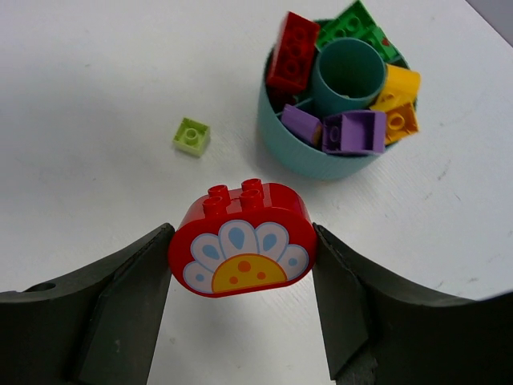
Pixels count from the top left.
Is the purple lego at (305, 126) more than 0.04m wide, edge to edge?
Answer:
No.
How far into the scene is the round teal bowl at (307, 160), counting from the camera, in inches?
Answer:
11.6in.
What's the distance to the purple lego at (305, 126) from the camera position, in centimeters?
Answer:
26.3cm.
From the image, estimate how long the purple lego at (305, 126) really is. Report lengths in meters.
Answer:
0.038m.
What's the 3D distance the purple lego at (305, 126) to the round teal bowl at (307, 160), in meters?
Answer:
0.042m.
